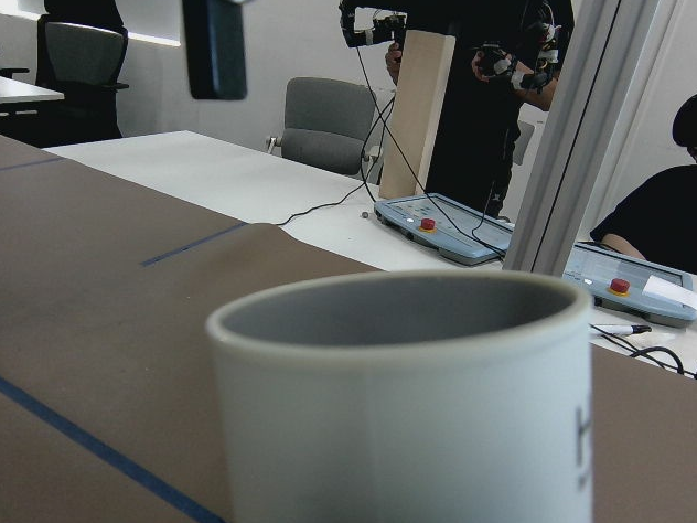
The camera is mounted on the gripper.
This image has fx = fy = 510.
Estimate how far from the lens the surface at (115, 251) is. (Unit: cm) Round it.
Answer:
61 centimeters.
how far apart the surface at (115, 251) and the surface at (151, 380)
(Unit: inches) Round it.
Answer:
10 inches.
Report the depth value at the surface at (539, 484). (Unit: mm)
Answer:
99 millimeters.
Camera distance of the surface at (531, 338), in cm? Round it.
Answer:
10 centimeters.
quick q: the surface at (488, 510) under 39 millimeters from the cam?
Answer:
Nope.
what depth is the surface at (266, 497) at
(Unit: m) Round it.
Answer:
0.10 meters.
